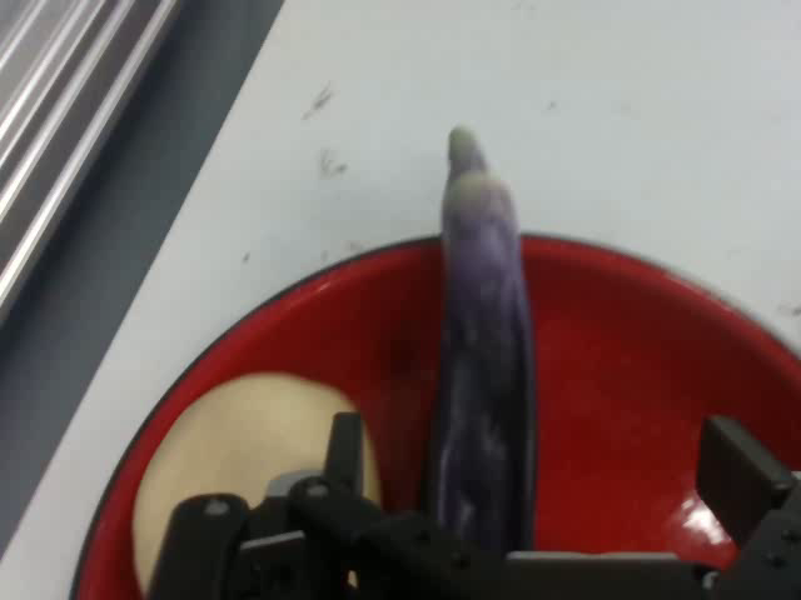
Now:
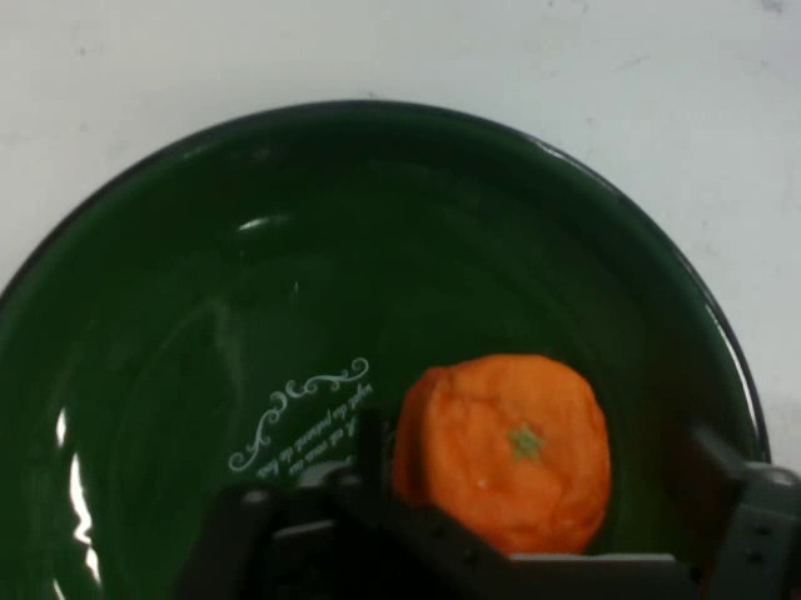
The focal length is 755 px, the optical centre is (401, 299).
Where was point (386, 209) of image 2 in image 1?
out of view
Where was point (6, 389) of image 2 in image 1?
out of view
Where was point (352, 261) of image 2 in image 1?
out of view
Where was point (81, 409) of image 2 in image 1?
out of view
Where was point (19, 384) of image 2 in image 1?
out of view
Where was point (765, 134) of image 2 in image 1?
out of view
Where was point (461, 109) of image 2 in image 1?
out of view
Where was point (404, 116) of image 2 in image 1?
out of view
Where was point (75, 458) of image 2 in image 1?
out of view
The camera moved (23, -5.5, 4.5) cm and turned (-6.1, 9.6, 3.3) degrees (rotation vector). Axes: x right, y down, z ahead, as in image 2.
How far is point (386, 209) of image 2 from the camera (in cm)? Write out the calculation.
Match in image 1: out of view, so can't triangulate
Depth ≈ 25.4 cm
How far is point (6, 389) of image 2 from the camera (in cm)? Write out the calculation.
Match in image 1: out of view, so can't triangulate
Depth ≈ 21.3 cm
